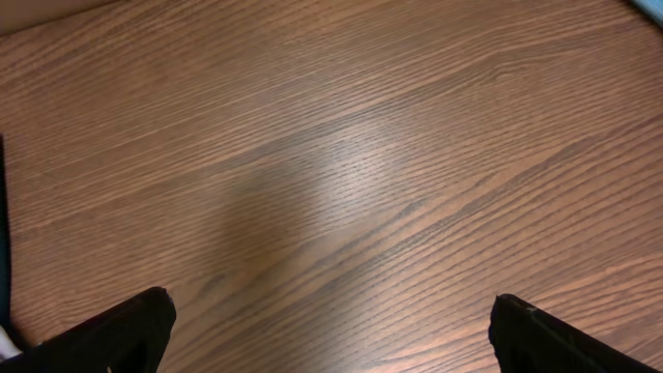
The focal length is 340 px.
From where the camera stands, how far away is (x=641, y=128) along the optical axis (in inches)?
12.32

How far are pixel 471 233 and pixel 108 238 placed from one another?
318mm

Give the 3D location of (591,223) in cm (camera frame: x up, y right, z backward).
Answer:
(-3.3, 23.9, -30.8)

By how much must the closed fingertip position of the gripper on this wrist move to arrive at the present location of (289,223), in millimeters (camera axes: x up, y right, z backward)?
(3, -37, -199)

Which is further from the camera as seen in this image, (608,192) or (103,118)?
(608,192)

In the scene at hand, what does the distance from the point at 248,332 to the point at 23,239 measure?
20.6 centimetres

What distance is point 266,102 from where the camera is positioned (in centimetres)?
29.7

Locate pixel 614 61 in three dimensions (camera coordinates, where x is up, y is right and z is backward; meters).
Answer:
(0.119, 0.266, -0.314)

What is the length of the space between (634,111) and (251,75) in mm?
357

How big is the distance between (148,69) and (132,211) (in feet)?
0.409

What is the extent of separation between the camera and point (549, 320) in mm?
75

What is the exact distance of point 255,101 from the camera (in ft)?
0.972

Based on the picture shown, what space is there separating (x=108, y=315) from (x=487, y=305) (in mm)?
306

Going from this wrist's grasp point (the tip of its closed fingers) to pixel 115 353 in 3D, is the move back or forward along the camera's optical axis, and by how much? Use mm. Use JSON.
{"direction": "back", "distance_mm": 23}

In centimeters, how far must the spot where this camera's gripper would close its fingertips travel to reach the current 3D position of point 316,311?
21.2

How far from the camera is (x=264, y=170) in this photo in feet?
0.968

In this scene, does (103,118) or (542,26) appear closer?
(103,118)

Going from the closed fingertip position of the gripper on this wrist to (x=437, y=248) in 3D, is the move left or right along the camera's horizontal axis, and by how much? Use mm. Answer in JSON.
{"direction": "right", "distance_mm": 95}

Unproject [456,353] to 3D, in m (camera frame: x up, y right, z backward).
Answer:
(-0.148, 0.110, -0.298)

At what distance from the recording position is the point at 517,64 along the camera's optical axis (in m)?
0.309

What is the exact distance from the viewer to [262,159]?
29.5cm

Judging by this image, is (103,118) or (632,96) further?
(632,96)

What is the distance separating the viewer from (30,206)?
284 millimetres

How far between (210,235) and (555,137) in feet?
1.065

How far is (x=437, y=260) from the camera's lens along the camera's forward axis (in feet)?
0.984
